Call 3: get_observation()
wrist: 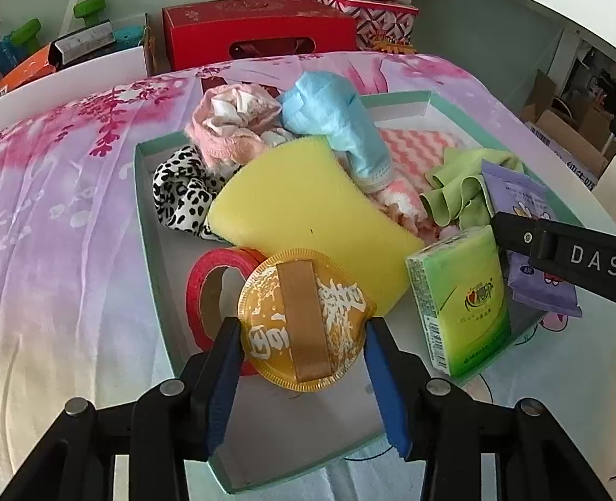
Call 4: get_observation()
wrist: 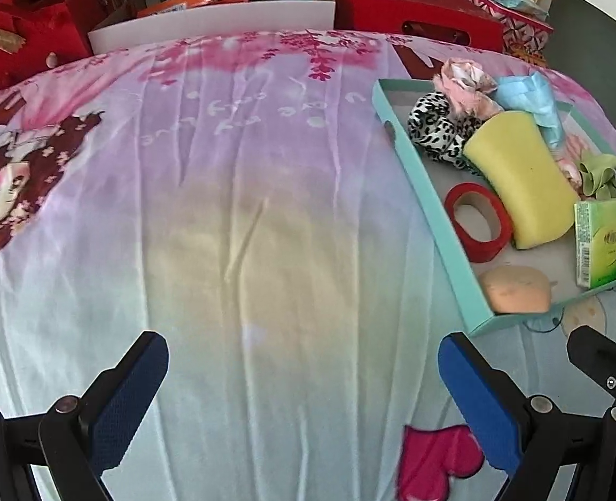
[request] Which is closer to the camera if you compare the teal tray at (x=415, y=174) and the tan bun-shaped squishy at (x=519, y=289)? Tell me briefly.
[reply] Going with the tan bun-shaped squishy.
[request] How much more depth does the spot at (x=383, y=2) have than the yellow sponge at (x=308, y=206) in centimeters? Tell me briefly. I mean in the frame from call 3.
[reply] by 38.3cm
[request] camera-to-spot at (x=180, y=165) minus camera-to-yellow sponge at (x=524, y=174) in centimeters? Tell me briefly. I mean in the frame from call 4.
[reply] 4.7cm farther.
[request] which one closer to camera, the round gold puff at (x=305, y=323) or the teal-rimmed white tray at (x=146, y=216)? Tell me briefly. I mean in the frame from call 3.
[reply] That's the round gold puff.
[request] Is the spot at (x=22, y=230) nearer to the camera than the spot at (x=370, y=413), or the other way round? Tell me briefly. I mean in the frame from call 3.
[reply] Closer: the spot at (x=370, y=413)
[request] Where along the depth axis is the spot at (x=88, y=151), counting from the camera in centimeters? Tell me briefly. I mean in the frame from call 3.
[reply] 25.4cm from the camera.
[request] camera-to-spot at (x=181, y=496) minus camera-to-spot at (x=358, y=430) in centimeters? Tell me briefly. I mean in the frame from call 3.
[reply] Approximately -9.3cm.
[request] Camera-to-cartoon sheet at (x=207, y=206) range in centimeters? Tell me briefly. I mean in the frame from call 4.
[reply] Somewhere near 21.4cm.
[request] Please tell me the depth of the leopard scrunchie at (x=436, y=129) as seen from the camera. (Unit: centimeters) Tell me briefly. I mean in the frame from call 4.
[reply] Approximately 22.3cm.
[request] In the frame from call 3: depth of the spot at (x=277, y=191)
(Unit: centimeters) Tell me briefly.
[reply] It's roughly 15.4cm from the lens.
